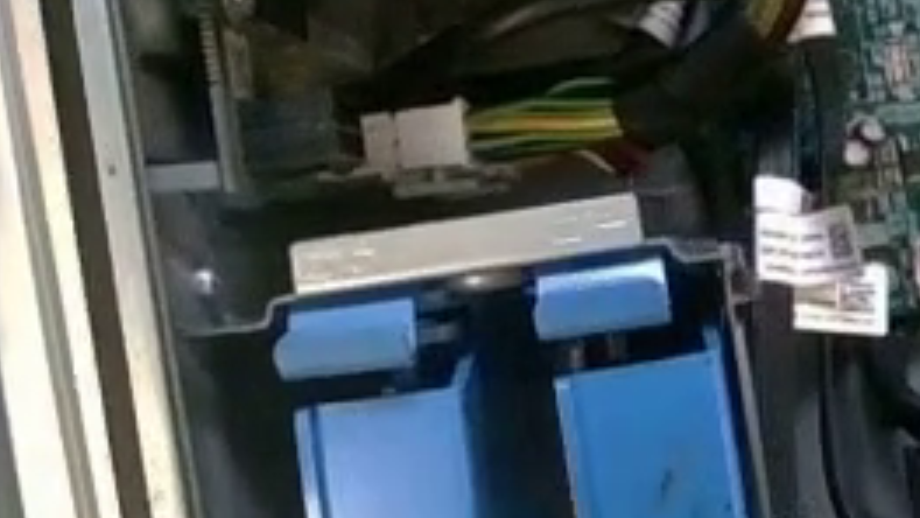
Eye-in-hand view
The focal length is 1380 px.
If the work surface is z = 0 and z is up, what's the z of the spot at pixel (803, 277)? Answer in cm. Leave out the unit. 7.9
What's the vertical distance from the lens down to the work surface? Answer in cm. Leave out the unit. 32.4
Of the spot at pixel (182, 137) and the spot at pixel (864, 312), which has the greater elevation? spot at pixel (182, 137)
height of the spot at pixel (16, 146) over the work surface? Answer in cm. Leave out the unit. 0.0
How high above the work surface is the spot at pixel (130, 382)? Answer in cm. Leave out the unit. 17.0
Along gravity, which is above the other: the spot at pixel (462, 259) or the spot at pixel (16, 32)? spot at pixel (462, 259)
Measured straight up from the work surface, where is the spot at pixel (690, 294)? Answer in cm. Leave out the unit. 15.0
